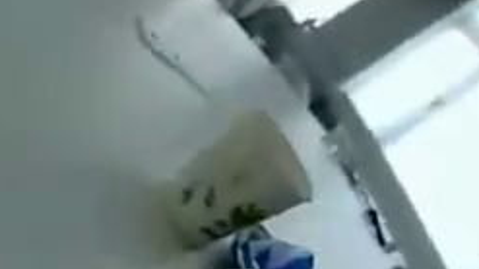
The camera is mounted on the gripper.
What distance is the paper cup at pixel (249,177) from the camera at? Answer in centimetres.

23.1 centimeters

gripper aperture needed for the paper cup at pixel (249,177)? Answer in centimetres.

5.6 centimeters

